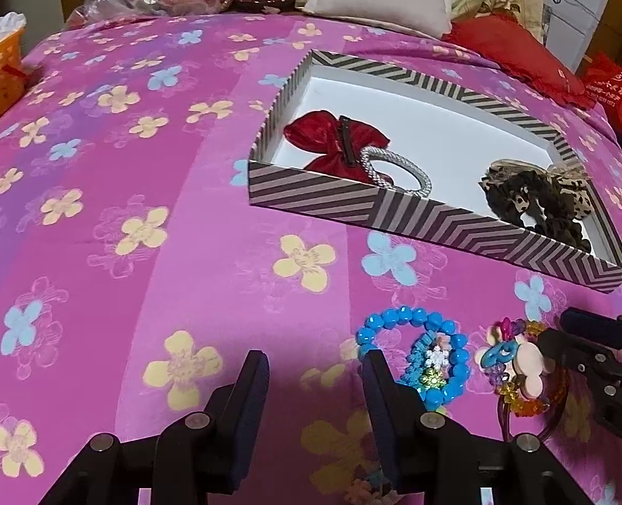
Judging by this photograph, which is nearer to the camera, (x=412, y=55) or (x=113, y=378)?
(x=113, y=378)

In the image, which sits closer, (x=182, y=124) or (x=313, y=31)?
(x=182, y=124)

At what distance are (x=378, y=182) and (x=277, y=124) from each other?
89mm

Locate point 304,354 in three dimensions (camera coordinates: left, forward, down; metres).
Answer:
(0.003, 0.156, 0.050)

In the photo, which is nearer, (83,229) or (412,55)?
(83,229)

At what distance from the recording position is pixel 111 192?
208mm

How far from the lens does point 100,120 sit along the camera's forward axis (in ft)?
0.87

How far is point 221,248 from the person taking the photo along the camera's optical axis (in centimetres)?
18.8

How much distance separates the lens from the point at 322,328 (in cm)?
16.5

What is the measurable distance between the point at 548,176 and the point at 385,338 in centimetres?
23.0

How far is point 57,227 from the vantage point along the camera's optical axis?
185 mm

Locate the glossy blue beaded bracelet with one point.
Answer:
(415,360)

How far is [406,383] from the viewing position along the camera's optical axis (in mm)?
147

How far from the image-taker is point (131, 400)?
130 mm

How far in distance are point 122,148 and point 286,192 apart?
0.541ft

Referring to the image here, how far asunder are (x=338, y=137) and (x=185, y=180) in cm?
11.8

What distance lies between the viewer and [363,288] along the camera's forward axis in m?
0.18

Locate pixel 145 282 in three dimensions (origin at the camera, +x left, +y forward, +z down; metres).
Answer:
(0.095, 0.169, 0.016)
